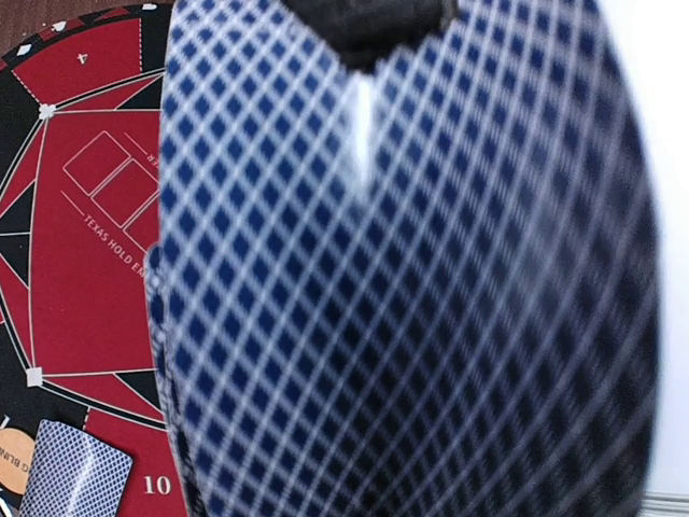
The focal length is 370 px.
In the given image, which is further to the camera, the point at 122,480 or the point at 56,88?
the point at 56,88

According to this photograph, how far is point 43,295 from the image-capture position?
0.189m

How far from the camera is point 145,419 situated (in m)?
0.204

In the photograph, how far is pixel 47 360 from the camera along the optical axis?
18.1cm

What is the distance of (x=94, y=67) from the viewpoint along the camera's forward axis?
0.237 metres

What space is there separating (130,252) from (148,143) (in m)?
0.088

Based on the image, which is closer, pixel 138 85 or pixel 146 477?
pixel 146 477

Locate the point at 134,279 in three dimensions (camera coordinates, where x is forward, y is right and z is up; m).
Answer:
(0.224, -0.150, -0.017)

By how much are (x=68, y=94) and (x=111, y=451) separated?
27.8cm

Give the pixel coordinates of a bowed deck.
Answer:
(409, 279)

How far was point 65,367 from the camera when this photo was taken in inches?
7.32

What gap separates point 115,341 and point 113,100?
0.632 ft

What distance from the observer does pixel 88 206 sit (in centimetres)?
21.8

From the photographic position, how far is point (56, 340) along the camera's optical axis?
18.7 cm

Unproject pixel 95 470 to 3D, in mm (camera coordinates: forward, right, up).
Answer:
(173, -170, -143)

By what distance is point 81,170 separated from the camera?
21.9 centimetres

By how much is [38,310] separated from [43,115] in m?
0.157
